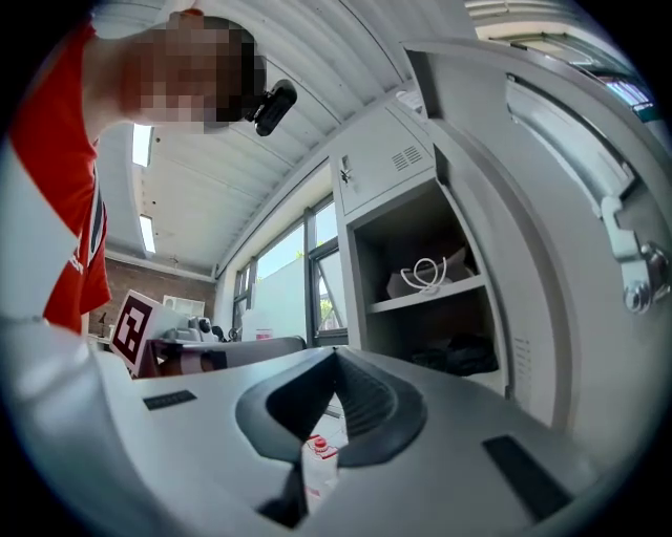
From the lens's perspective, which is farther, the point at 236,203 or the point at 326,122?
the point at 236,203

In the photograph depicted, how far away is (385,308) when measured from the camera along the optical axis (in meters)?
0.325

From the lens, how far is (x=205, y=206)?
1.943 metres

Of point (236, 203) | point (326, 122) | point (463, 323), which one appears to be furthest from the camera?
point (236, 203)

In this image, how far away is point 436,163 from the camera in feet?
0.737

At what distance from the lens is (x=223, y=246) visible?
2983 mm

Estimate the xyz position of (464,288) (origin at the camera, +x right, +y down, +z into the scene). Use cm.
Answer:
(23.1, 3.8, 24.1)

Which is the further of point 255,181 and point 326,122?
point 255,181

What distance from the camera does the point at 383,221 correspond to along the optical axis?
39.2 centimetres

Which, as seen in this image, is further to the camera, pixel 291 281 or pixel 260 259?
pixel 260 259

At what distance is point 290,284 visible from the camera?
1.918 m

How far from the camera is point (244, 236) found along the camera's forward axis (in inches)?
97.29

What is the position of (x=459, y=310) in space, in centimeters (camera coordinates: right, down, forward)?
(36.1, 12.8, 39.1)

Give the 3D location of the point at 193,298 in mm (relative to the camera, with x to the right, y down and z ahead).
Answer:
(-3620, 775, 3171)

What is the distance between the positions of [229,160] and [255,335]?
192.5 centimetres

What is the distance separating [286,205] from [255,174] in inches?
22.44

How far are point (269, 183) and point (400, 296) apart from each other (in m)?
2.152

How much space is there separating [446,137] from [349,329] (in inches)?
14.37

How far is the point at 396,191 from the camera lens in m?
0.325

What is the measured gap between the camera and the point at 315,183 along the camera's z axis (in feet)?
5.260

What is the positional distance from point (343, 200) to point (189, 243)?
3845mm

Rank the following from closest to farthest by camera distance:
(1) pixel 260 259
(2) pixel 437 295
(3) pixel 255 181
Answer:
(2) pixel 437 295 → (3) pixel 255 181 → (1) pixel 260 259

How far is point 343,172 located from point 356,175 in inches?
1.57
